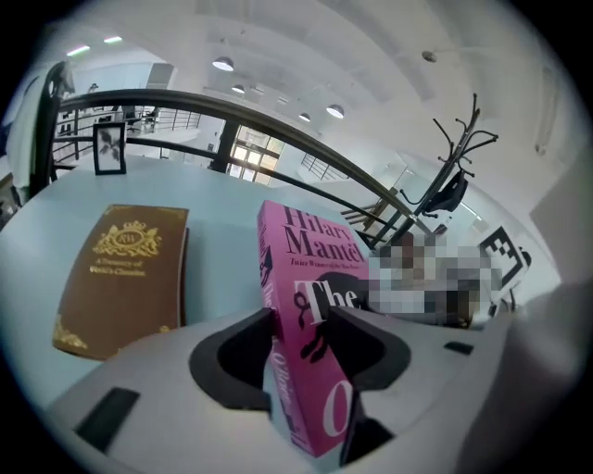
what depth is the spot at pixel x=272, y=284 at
Roughly 10.6 centimetres.
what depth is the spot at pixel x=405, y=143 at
Roughly 247.8 centimetres.
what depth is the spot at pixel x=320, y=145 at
Roughly 60.2 centimetres.
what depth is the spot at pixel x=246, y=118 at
Roughly 44.6 centimetres.
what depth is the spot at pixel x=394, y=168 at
Roughly 369.6 centimetres.
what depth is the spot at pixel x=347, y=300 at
Roughly 13.6 centimetres.
